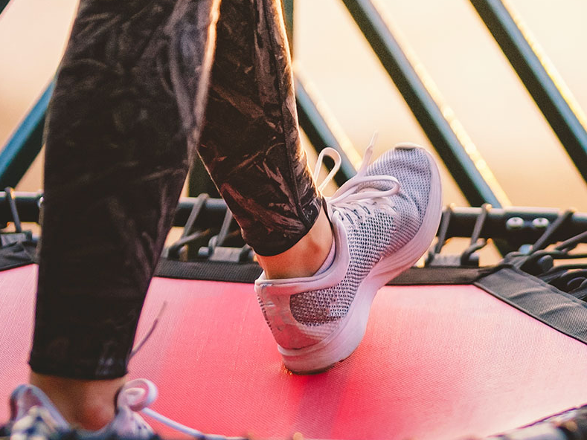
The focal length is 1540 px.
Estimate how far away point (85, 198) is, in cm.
103.2
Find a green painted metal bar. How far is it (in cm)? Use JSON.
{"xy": [389, 51], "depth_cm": 198.7}
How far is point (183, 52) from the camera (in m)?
1.05
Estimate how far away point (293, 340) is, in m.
1.33
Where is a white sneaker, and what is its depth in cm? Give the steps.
Position in the image: (358, 256)
Edge pixels: (285, 363), (425, 151)
Apparent size = sqrt((425 - 285)^2 + (363 - 151)^2) = 254 px
Physical size ≈ 22.8 cm
Depth = focal length * physical size / apparent size = 1540 * 22.8 / 254 = 138.2 cm
